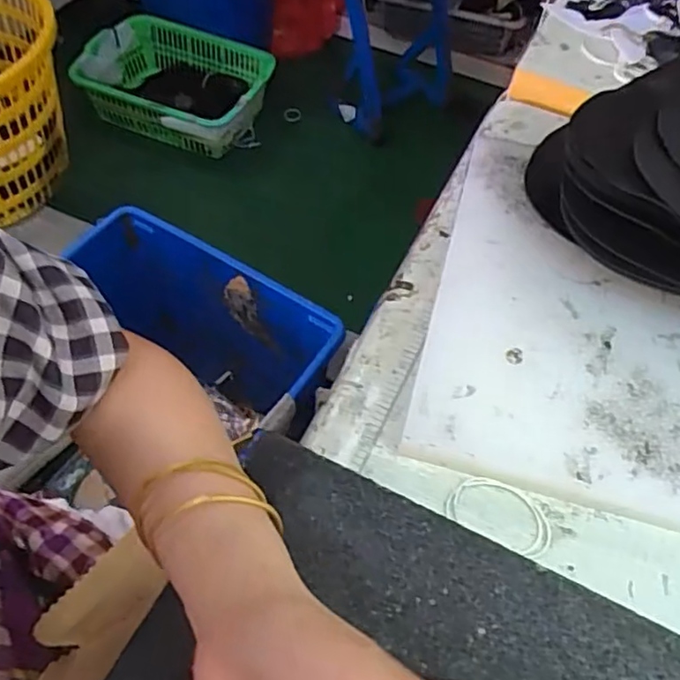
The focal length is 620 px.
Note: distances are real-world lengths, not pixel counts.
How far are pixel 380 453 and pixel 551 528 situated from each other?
11.6 cm

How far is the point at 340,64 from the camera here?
159.5cm

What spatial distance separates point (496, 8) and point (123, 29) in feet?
3.033

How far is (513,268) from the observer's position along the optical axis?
454 mm

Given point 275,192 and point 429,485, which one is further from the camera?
point 275,192

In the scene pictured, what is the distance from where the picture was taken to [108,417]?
12.17 inches

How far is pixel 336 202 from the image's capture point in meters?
1.510

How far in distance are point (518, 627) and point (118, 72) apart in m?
1.633

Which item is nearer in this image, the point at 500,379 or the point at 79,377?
the point at 79,377

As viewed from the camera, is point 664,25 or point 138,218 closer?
point 664,25

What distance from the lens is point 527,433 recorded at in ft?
1.251

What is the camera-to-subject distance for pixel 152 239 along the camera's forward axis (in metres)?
0.872

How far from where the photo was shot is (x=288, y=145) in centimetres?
157.7

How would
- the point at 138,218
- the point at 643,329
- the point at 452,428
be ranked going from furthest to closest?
1. the point at 138,218
2. the point at 643,329
3. the point at 452,428

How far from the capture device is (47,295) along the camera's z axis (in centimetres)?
31.2

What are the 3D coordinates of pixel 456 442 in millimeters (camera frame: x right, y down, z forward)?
(72, 63, 379)

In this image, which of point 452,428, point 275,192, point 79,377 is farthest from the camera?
point 275,192

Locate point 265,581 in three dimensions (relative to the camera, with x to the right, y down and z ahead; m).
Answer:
(-0.028, 0.091, 0.230)

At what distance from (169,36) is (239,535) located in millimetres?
1599

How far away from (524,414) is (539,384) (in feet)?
0.085

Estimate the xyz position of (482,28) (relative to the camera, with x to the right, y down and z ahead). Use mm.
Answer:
(367, -797, 1604)

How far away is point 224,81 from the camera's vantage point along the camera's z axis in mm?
1561

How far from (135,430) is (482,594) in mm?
204
